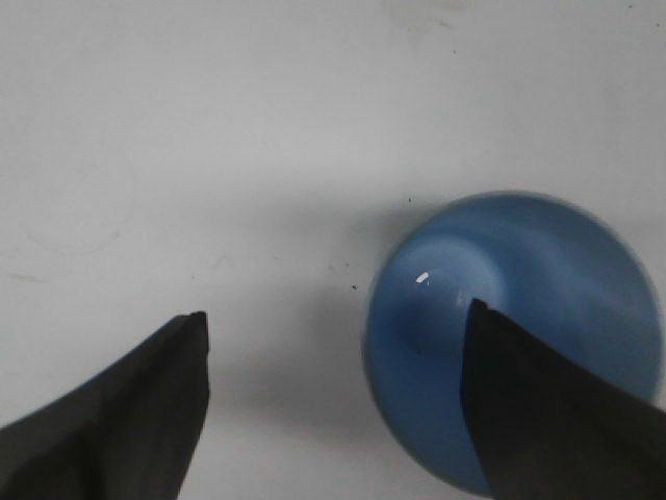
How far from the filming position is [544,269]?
0.193m

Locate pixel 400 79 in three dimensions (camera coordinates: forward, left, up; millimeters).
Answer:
(212, -27, 61)

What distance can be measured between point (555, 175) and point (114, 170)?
0.180 metres

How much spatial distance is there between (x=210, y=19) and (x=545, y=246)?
16.1cm

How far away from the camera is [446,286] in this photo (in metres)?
0.208

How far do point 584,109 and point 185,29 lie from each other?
168 mm

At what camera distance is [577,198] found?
0.213 m

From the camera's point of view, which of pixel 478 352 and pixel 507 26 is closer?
pixel 478 352

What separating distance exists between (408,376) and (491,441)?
9.7cm

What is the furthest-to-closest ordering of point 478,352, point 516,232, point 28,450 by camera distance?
1. point 516,232
2. point 478,352
3. point 28,450

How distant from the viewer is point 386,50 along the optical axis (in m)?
0.212

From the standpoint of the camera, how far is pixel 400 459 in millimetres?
208

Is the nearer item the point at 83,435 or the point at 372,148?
the point at 83,435

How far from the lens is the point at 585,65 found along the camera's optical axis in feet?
0.703

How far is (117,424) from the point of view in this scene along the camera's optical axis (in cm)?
7.5

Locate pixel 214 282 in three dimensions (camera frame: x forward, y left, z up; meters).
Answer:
(0.208, 0.048, -0.023)

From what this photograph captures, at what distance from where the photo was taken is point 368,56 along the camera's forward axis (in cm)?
21.2
